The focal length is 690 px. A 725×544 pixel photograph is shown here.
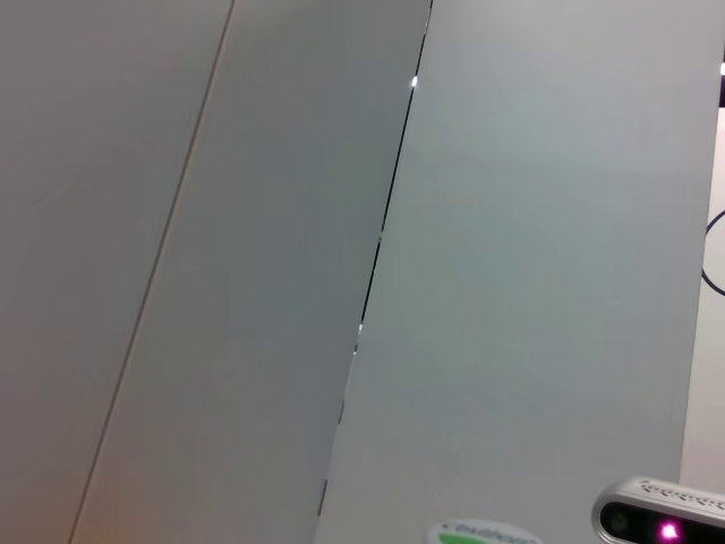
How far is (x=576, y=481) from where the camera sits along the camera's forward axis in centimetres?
78.7

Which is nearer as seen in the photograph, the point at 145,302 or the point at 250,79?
the point at 145,302

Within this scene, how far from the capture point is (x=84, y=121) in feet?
1.577

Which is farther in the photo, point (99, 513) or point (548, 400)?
point (548, 400)

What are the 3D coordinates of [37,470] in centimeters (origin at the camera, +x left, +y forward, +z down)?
(21.6, 47.5, 13.5)

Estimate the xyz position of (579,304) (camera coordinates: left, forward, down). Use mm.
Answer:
(-272, 840, 37)

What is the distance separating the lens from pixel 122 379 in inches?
21.26

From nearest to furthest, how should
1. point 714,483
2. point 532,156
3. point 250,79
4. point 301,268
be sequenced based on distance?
point 250,79
point 301,268
point 532,156
point 714,483

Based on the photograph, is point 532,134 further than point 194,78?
Yes

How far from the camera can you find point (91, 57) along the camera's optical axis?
0.481 metres

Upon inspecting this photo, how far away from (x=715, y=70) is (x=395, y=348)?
527 millimetres

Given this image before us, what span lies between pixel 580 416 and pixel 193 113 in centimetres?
54.5

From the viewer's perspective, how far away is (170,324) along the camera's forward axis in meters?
0.584

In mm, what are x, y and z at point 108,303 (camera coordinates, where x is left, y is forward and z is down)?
(184, 518, 22)

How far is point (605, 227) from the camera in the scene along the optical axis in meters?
0.855

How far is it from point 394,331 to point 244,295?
0.286 m

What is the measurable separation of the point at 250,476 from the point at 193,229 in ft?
0.917

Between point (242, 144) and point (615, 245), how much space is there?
0.474 meters

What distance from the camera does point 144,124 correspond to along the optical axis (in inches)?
20.99

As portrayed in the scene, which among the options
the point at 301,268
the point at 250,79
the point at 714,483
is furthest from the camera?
the point at 714,483

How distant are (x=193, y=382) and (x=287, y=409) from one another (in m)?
0.179

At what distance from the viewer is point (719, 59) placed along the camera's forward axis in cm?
86.4

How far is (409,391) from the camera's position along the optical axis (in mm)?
878
